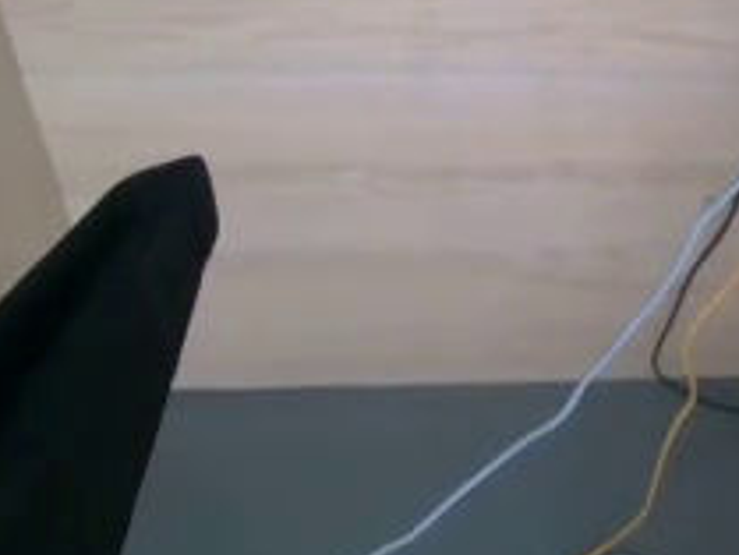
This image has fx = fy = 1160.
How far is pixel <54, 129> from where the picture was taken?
108.6 centimetres or so.
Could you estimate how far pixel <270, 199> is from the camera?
Pixel <270, 199> sits about 113.2 centimetres away.
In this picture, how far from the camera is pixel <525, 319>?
123.3 centimetres from the camera.
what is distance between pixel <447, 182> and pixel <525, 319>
Looks like 20.7 centimetres.
